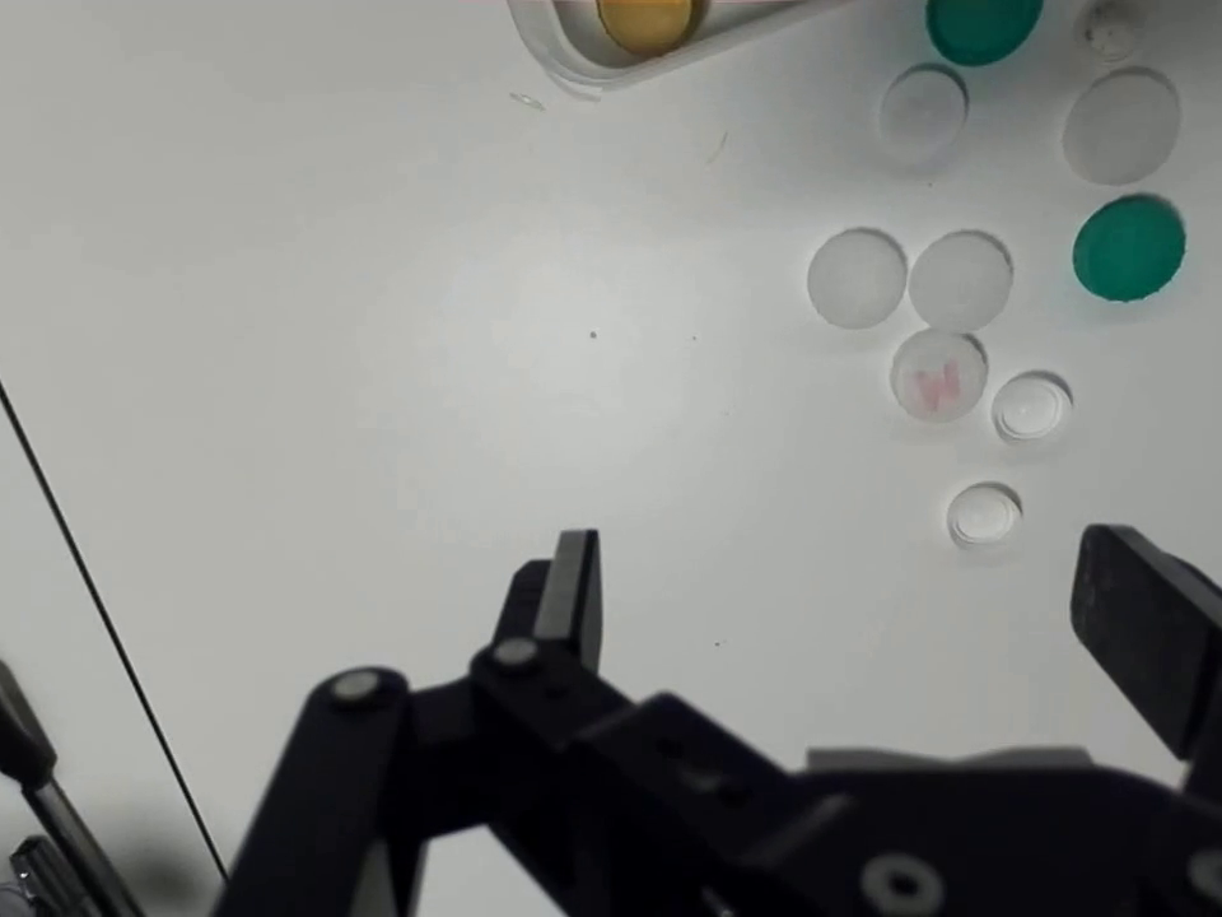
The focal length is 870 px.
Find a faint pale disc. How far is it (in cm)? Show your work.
Pixel: (1120, 135)
Edges: (1122, 70), (1122, 184)
Apparent span = 184 - 70 = 114 px
Physical span ~ 4.1 cm
Distance from the camera = focal length * physical span / apparent span = 870 * 4.1 / 114 = 31.3 cm
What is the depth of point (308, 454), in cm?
42.4
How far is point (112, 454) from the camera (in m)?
0.434
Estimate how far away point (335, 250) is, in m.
0.382
